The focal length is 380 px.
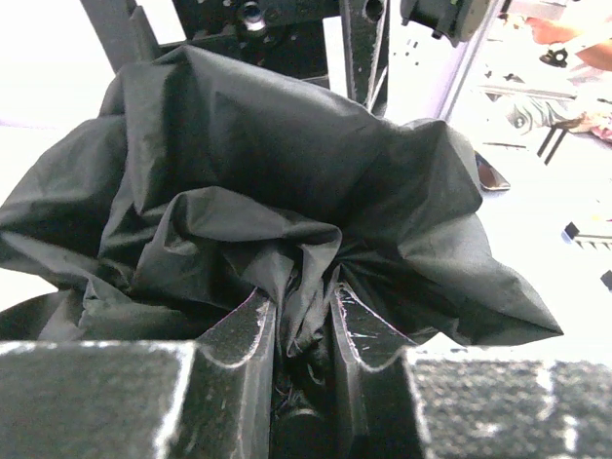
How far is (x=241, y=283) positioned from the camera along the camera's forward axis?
0.459 ft

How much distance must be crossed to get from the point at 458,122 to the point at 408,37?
473 mm

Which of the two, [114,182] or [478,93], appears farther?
[478,93]

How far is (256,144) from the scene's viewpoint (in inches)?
5.53

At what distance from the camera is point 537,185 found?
85.1cm

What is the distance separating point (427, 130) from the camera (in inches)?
5.27

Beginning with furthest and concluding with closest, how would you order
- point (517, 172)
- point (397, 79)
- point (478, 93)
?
point (478, 93)
point (517, 172)
point (397, 79)

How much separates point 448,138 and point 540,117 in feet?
5.146

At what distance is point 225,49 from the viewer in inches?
7.89

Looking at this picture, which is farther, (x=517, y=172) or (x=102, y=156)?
(x=517, y=172)

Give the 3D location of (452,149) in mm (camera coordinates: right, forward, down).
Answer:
(51, 132, -28)

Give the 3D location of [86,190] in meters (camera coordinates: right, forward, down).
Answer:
(-0.087, 0.151, -0.016)

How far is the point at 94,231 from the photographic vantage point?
157 mm

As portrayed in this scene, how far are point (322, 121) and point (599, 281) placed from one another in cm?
74.2

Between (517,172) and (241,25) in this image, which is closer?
(241,25)

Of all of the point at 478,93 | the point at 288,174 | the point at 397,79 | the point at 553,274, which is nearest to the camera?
the point at 288,174

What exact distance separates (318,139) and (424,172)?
0.040 metres

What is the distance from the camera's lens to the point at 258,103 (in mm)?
133

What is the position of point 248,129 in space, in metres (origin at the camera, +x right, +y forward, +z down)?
(-0.021, 0.138, -0.036)

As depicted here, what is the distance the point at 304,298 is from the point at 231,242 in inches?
1.42

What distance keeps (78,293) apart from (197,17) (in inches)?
5.58

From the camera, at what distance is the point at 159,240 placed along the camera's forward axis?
0.434 feet

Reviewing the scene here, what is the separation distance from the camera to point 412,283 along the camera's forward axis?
141mm
